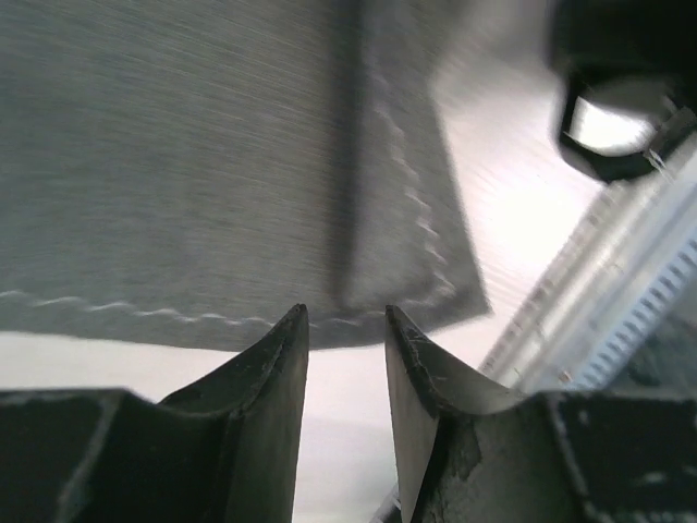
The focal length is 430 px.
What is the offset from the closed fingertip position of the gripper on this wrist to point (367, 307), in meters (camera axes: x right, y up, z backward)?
(0.012, -0.009, -0.110)

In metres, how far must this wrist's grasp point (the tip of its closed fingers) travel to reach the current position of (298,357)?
0.036

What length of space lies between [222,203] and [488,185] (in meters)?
0.151

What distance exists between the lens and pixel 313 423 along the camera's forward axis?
0.298 metres

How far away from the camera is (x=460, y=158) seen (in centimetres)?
23.7

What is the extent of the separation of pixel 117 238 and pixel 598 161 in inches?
8.28

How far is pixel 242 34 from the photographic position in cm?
18.0

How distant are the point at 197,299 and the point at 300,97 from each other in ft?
0.380

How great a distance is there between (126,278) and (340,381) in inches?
5.90

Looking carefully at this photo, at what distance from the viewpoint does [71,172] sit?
0.182 meters

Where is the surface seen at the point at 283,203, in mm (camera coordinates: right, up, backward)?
(-35, 30, -215)

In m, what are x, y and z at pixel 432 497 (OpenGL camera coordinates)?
(0.014, -0.040, -0.071)

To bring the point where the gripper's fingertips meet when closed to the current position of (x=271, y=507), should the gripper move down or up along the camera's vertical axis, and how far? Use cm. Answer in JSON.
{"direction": "down", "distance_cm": 2.8}

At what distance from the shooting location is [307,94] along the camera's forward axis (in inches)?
7.72

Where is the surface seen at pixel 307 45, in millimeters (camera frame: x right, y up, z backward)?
(-20, 97, -188)

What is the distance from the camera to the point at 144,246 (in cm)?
20.2

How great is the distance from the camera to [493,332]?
0.306 m

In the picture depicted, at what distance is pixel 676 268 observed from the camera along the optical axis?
0.330 m

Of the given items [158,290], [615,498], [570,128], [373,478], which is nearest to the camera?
[615,498]

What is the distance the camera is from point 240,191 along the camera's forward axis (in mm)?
206

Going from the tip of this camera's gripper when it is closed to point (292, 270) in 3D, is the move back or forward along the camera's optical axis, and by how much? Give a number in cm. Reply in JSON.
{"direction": "forward", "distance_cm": 8.4}

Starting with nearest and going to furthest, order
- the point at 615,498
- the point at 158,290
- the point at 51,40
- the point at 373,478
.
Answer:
the point at 615,498 < the point at 51,40 < the point at 158,290 < the point at 373,478

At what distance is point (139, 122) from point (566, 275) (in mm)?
280

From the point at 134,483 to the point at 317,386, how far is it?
0.834 feet

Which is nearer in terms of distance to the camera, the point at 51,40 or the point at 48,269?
the point at 51,40

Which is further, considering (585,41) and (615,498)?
(585,41)
